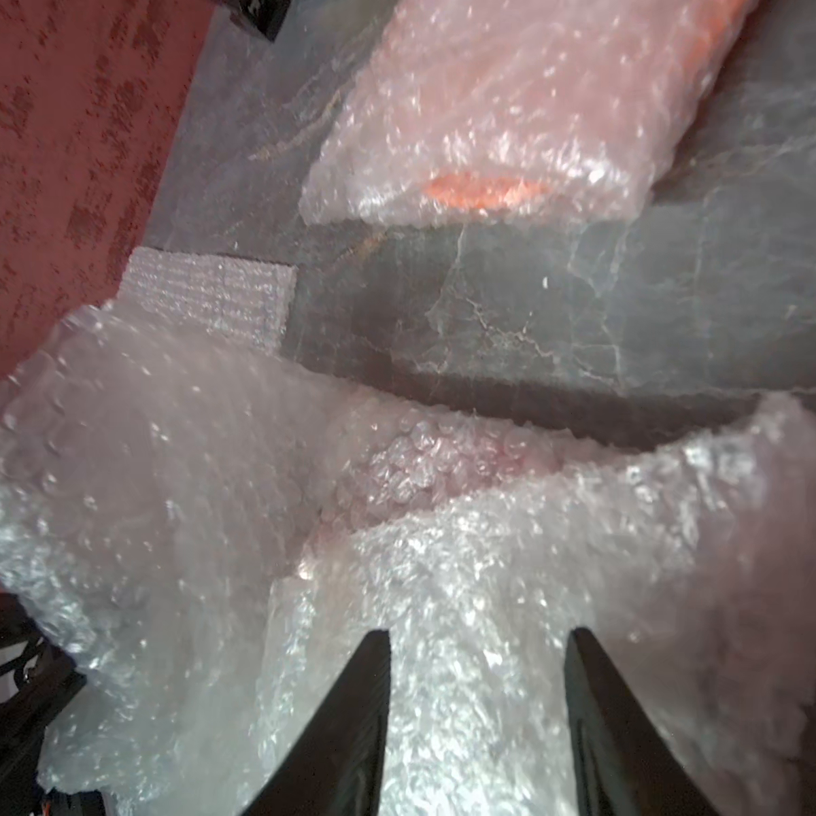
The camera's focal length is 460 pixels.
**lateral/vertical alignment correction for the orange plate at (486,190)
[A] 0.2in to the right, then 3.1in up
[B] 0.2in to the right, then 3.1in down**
[A]

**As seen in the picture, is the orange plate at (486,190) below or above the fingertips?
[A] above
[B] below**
[A]

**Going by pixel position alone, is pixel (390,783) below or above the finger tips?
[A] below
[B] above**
[A]

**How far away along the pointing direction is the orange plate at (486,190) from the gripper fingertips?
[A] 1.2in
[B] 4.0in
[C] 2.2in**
[B]

